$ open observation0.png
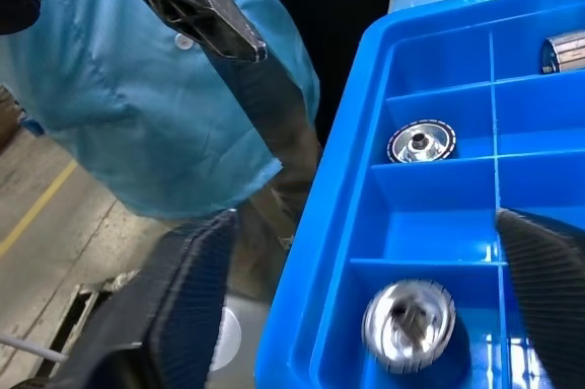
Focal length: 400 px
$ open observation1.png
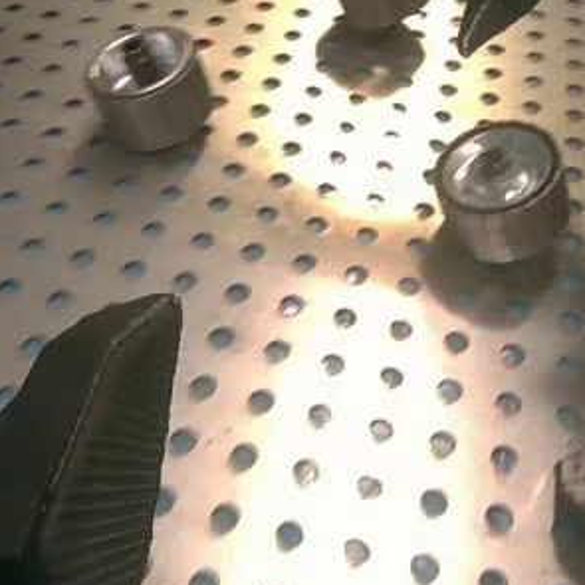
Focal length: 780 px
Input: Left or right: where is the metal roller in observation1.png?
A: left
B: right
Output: B: right
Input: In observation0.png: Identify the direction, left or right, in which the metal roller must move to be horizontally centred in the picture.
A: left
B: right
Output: A: left
